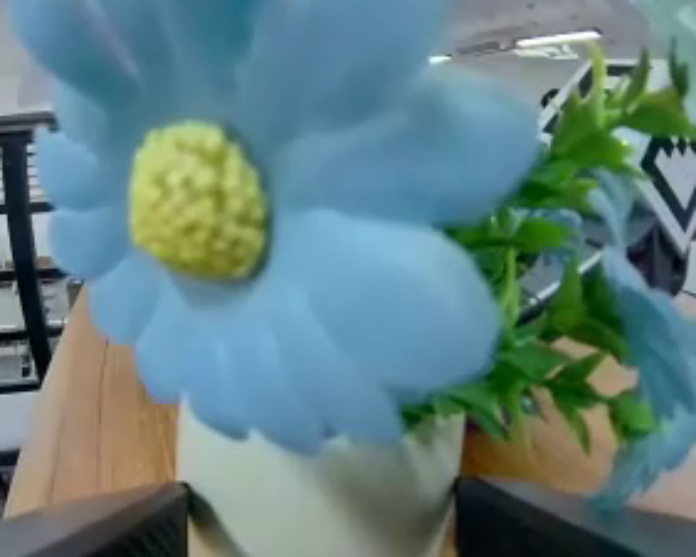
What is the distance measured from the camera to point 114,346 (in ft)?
0.81

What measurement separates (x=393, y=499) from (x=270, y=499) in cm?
3.9

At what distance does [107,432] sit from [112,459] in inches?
0.86

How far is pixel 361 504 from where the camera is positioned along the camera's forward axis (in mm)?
107

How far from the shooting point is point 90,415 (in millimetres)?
171

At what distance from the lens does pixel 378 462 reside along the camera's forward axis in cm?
9.4

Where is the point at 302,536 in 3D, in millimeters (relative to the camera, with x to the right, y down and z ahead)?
(-13, 84, 105)

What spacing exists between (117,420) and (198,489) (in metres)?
0.10

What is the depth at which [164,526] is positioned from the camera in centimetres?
8.2

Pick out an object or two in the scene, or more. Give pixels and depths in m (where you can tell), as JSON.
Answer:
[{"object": "big blue flower", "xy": [228, 176]}, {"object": "white pot", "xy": [319, 521], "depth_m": 0.105}]

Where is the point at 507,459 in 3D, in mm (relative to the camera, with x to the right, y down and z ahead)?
(90, 100, 188)

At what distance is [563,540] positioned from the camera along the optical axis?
2.79 inches

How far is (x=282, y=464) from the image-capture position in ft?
0.29

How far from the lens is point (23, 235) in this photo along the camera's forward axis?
0.77 m
